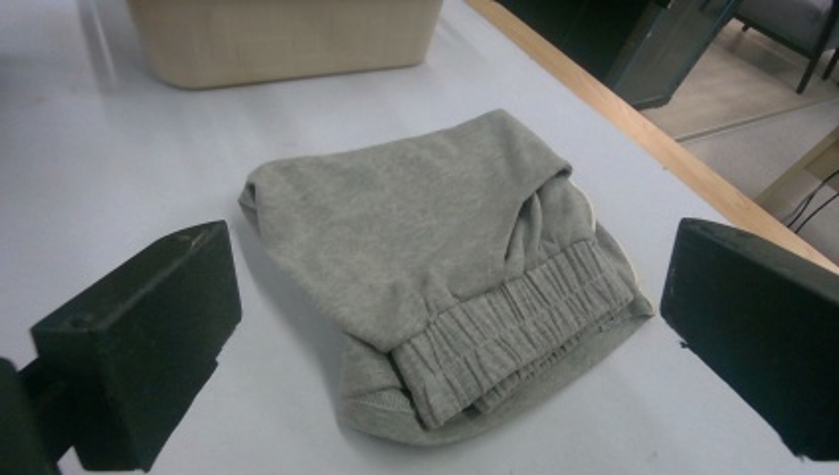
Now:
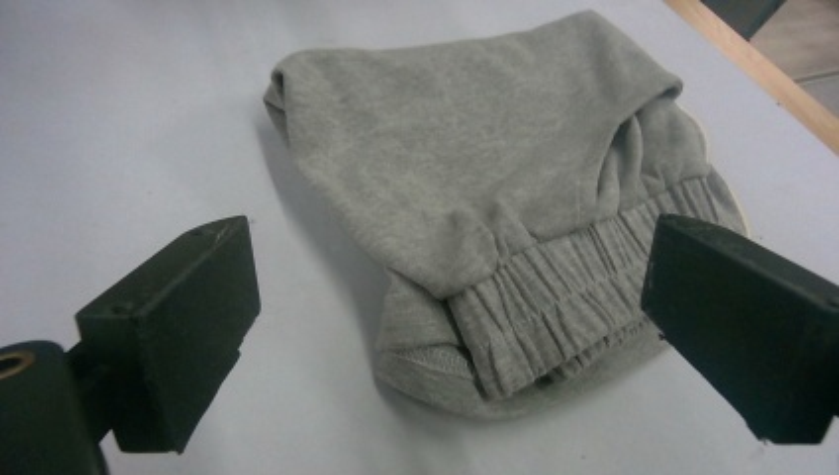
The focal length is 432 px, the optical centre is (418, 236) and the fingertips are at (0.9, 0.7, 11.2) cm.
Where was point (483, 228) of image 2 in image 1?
[415, 294]
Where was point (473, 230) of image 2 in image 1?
[408, 296]
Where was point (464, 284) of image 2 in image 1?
[400, 339]
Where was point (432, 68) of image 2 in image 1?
[374, 166]
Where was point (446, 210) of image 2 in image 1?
[389, 281]
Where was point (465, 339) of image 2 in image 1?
[406, 383]
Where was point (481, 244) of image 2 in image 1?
[414, 307]
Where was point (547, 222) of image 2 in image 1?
[466, 285]
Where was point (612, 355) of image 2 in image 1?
[528, 386]
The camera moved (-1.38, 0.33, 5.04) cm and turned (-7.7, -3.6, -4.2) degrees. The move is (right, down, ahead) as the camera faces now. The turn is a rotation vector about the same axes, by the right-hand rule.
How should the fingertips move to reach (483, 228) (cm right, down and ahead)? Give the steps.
Match in image 1: (415, 294)
Lens distortion: small
With the camera's turn undone = (415, 294) rotated by (7.7, 3.6, 4.2) degrees = (440, 236)
Disparity in x = 440 - 483 = -43 px
Pixels from centre = 440 - 418 = 22 px
Depth = (focal length × move right - pixels from centre × move ahead) / disparity = (432 × (-1.38) - 22 × 5.04) / (-43) = (-596.16 - 110.88) / (-43) = -707.04 / (-43) = 16.4 cm
Right of the camera = (x - centre x) × depth / focal length = (483 - 418) × 16.4 / 432 = 2.5 cm
Down from the camera = (y - centre y) × depth / focal length = (228 - 236) × 16.4 / 432 = -0.3 cm
Offset = (right, down, depth) - fingertips = (2.5, -0.3, 16.4) - (0.9, 0.7, 11.2) = (1.6, -1.0, 5.2) cm
Between the fingers? no
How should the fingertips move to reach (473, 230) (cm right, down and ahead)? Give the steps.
Match in image 1: (408, 296)
Lens distortion: small
With the camera's turn undone = (408, 296) rotated by (7.7, 3.6, 4.2) degrees = (433, 238)
Disparity in x = 433 - 473 = -40 px
Pixels from centre = 433 - 418 = 15 px
Depth = (focal length × move right - pixels from centre × move ahead) / disparity = (432 × (-1.38) - 15 × 5.04) / (-40) = (-596.16 - 75.6) / (-40) = -671.76 / (-40) = 16.8 cm
Right of the camera = (x - centre x) × depth / focal length = (473 - 418) × 16.8 / 432 = 2.1 cm
Down from the camera = (y - centre y) × depth / focal length = (230 - 236) × 16.8 / 432 = -0.2 cm
Offset = (right, down, depth) - fingertips = (2.1, -0.2, 16.8) - (0.9, 0.7, 11.2) = (1.2, -0.9, 5.6) cm
Between the fingers? no
